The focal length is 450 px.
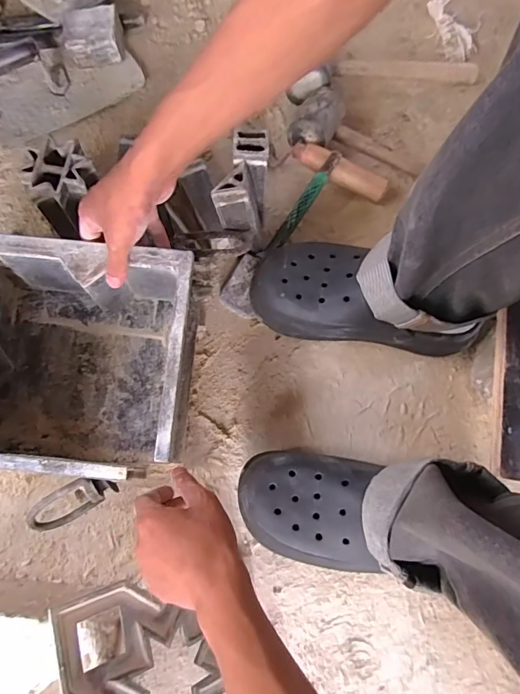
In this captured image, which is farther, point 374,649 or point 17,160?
point 17,160

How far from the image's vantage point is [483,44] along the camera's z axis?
30.29 inches

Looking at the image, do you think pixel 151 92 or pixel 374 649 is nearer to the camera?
pixel 374 649

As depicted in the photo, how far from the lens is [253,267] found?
1.904 feet

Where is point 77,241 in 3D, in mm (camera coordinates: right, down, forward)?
(-187, -105, 454)

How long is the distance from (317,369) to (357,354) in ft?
0.176

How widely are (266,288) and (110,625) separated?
37.3 cm

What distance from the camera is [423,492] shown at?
30.8 cm

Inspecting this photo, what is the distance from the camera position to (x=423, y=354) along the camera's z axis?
568 mm

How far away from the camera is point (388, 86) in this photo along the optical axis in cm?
72.6

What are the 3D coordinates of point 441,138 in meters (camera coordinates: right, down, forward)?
(0.266, -0.303, 0.694)

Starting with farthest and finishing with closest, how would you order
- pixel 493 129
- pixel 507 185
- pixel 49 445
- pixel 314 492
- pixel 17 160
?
pixel 17 160
pixel 49 445
pixel 314 492
pixel 507 185
pixel 493 129

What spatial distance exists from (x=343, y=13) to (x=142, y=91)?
1.443 feet

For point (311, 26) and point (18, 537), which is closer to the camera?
point (311, 26)

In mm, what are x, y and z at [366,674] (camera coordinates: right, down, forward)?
(115, 362, 477)

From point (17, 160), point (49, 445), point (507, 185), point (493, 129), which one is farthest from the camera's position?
point (17, 160)

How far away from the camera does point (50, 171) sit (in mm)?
502

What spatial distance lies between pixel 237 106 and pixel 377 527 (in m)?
0.354

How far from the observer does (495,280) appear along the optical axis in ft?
1.189

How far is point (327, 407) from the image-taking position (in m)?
0.553

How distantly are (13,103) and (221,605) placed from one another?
700 millimetres

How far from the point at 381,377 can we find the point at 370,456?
0.324 feet

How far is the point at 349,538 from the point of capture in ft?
1.447
